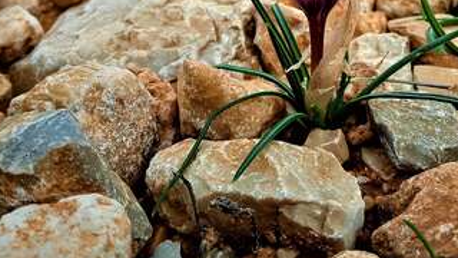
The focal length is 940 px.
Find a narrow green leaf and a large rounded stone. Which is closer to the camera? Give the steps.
Narrow green leaf: pixel (420, 55), depth ≈ 33.2 cm
Large rounded stone: pixel (264, 194), depth ≈ 30.0 cm
Depths: 30.0 < 33.2
Closer to the camera: large rounded stone
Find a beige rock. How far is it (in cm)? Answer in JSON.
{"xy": [150, 26], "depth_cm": 40.8}
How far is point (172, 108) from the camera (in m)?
0.356
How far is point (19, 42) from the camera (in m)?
0.403
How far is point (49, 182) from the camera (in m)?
0.292
